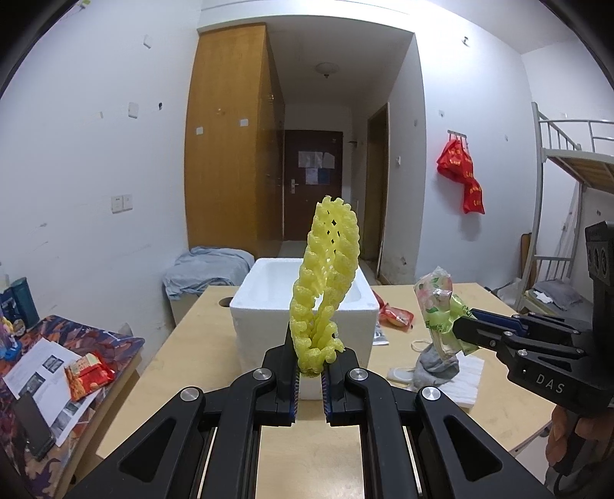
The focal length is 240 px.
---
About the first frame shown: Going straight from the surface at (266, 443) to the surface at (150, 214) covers 5 feet.
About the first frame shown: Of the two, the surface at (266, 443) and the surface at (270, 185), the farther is the surface at (270, 185).
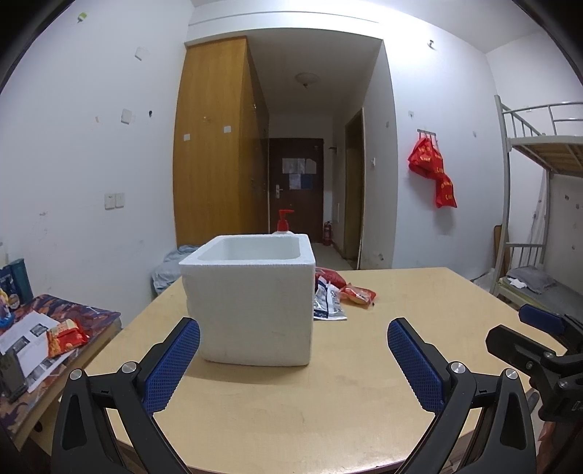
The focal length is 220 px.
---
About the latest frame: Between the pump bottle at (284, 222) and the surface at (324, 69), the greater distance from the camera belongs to the surface at (324, 69).
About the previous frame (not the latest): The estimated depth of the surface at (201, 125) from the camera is 5 feet.
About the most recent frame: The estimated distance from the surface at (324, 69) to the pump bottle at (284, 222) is 9 feet.
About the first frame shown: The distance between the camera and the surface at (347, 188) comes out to 13 feet.
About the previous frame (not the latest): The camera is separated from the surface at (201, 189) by 5 feet.
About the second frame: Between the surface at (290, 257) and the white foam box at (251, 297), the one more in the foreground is the white foam box at (251, 297).
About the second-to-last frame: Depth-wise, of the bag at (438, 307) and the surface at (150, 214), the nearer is the bag at (438, 307).
